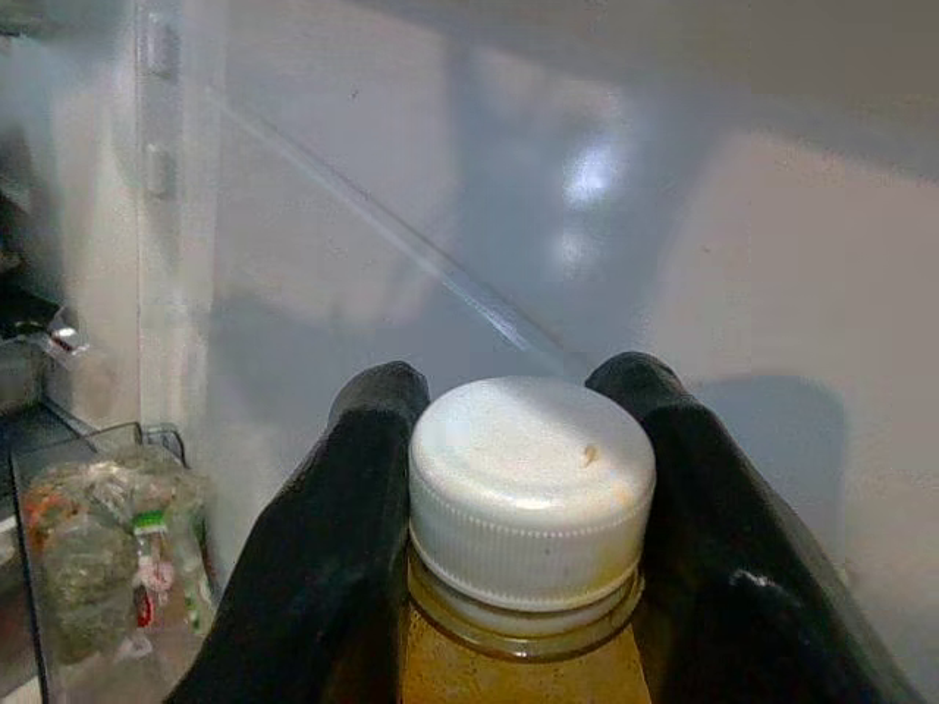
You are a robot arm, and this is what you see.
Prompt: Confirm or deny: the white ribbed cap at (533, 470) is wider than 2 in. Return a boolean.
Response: false

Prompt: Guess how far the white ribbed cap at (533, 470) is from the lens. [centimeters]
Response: 6

